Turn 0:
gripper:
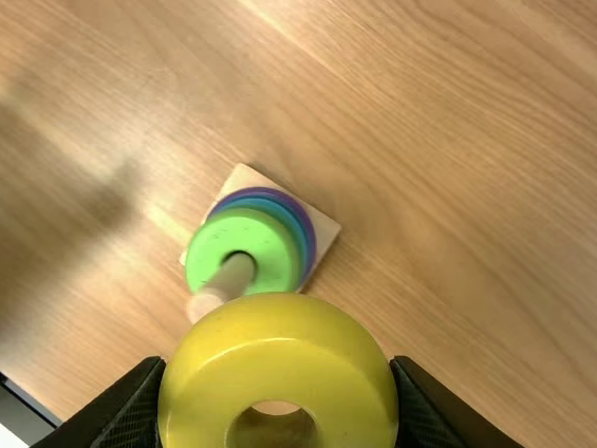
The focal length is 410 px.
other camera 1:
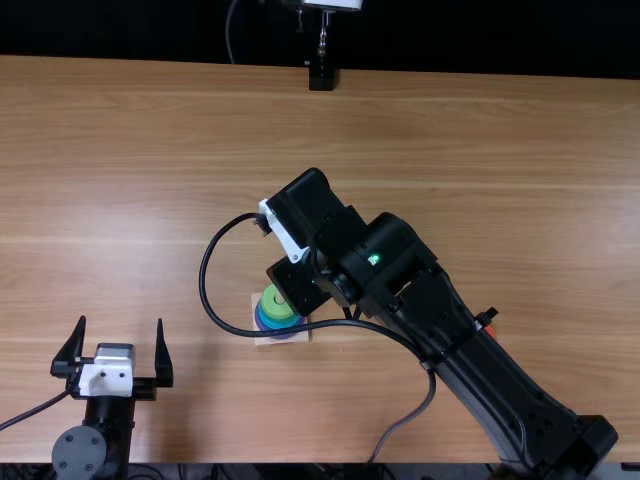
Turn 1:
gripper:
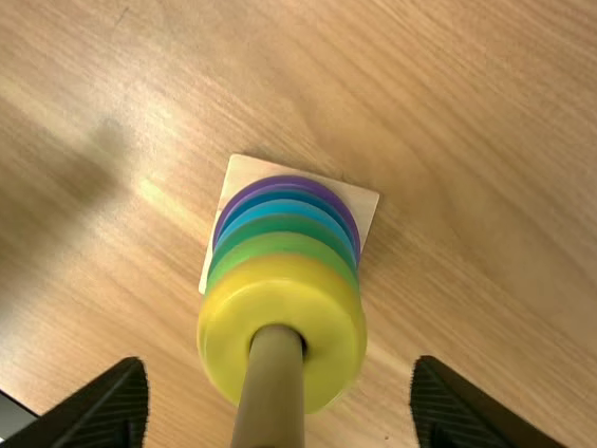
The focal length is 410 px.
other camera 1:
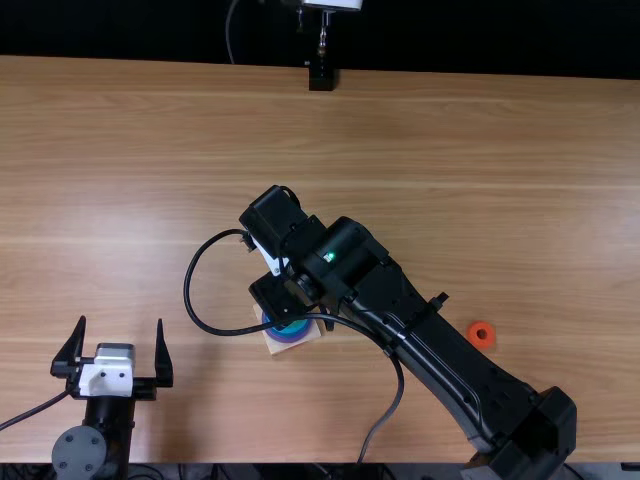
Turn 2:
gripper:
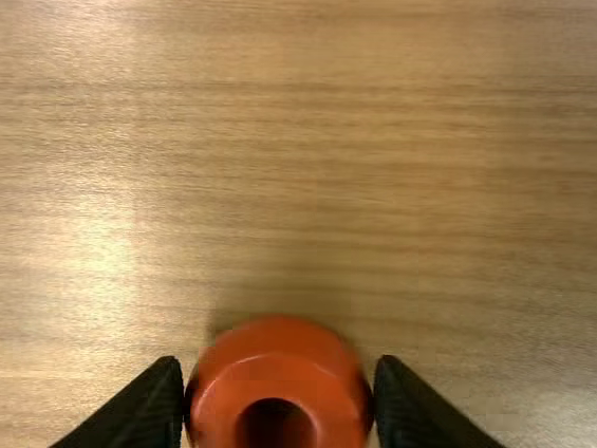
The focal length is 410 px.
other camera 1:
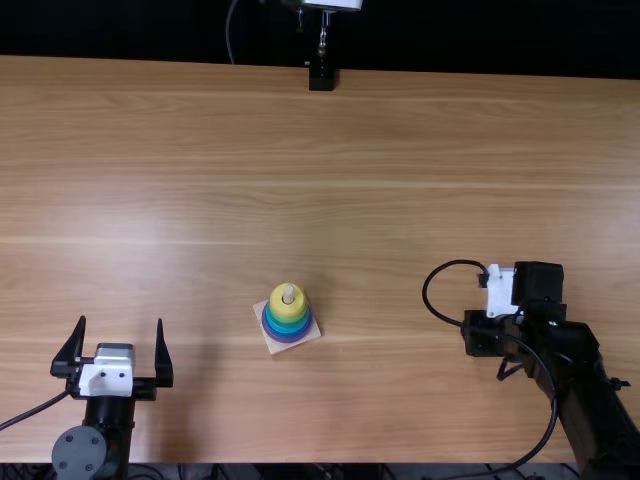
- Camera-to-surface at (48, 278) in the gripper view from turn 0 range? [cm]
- 30.5 cm
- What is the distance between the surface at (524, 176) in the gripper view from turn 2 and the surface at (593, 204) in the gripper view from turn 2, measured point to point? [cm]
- 1.7 cm
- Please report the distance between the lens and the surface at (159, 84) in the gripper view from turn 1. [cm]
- 23.2 cm
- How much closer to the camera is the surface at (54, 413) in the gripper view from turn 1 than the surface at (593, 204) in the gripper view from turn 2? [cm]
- 3.6 cm
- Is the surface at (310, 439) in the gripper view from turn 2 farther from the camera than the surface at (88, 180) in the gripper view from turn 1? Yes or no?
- no
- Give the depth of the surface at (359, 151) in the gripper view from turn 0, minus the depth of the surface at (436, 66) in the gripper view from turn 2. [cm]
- 20.4 cm
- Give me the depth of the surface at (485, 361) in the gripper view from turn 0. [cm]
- 31.2 cm
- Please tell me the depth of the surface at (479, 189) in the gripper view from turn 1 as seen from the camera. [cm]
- 24.5 cm
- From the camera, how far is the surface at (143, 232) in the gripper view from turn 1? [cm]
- 24.8 cm
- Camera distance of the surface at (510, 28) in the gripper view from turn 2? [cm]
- 9.6 cm
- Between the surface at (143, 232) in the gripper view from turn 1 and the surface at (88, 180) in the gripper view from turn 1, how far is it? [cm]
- 4.6 cm
